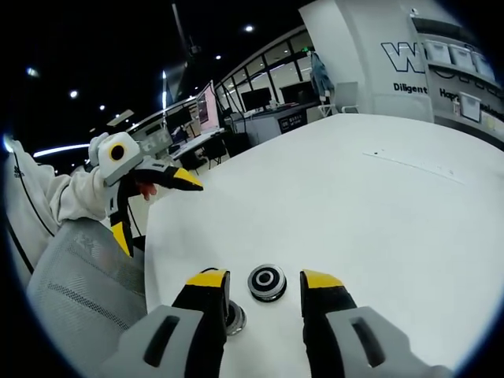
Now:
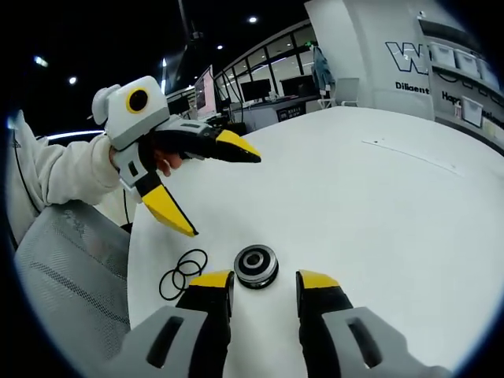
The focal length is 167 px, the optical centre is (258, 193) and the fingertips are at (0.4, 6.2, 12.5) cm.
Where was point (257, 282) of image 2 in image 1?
[268, 297]
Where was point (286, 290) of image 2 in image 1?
[292, 302]
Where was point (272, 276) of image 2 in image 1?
[281, 291]
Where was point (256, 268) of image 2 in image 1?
[267, 285]
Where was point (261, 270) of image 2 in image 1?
[271, 287]
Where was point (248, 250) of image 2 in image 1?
[260, 269]
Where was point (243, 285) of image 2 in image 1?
[255, 298]
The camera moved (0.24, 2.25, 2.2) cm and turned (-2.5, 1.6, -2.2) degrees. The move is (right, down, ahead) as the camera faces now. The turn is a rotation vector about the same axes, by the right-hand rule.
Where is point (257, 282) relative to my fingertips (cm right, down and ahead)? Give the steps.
Match in image 1: (268, 297)
Lens distortion: too large to triangulate
Depth by eye ≈ 13.5 cm
Right of the camera ≈ -0.1 cm
Down from the camera ≈ 8.0 cm
Offset = (right, down, depth) - fingertips = (-0.1, 8.0, 13.5) - (0.4, 6.2, 12.5) = (-0.5, 1.8, 1.0) cm
Between the fingers? maybe
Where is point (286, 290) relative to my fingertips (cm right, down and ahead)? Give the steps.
Match in image 1: (292, 302)
Lens distortion: too large to triangulate
Depth by eye ≈ 13.3 cm
Right of the camera ≈ 2.5 cm
Down from the camera ≈ 8.8 cm
Offset = (right, down, depth) - fingertips = (2.5, 8.8, 13.3) - (0.4, 6.2, 12.5) = (2.1, 2.6, 0.8) cm
Between the fingers? no
